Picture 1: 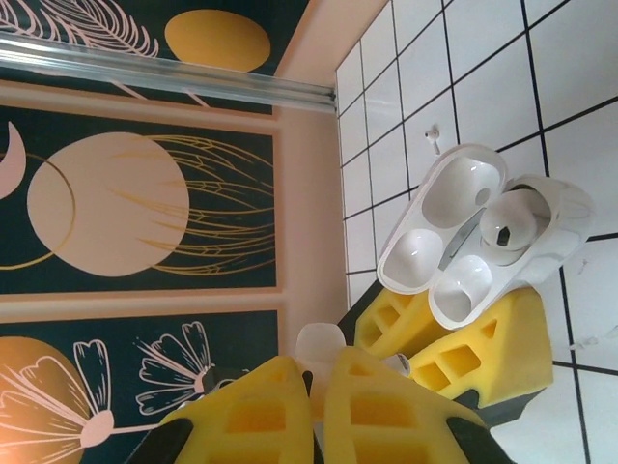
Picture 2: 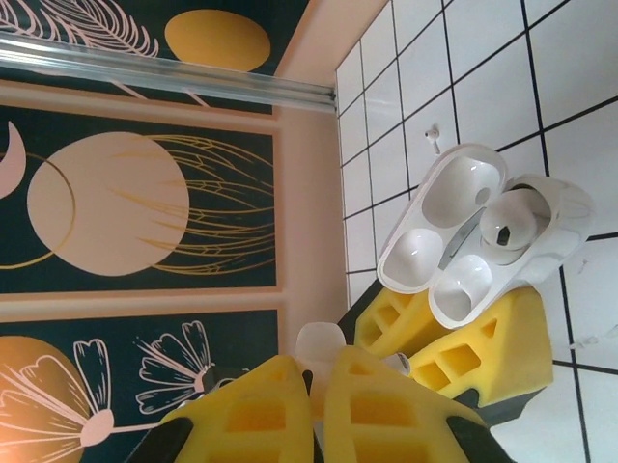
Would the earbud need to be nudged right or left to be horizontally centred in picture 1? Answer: Left.
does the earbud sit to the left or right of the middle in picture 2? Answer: Right.
